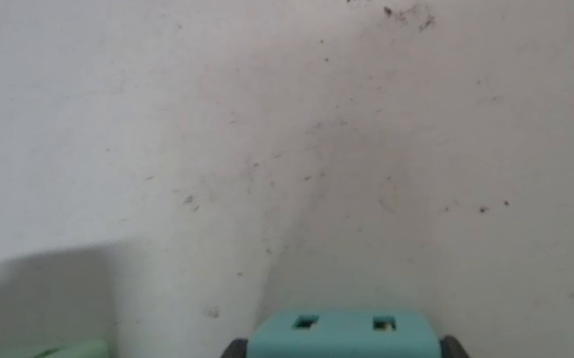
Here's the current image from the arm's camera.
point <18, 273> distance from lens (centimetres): 12.6
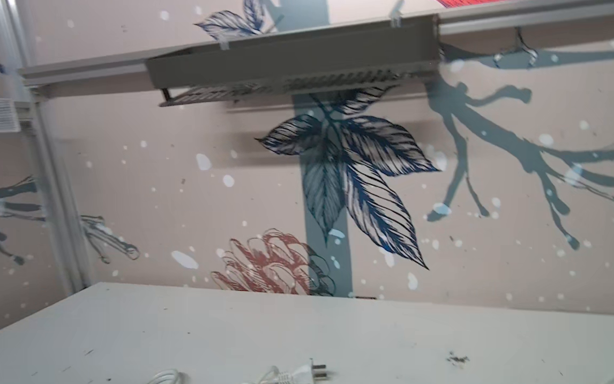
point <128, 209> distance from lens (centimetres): 83.6
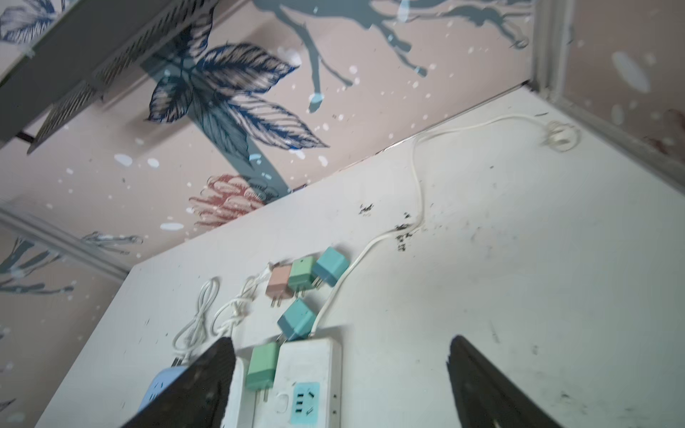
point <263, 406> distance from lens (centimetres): 31.1
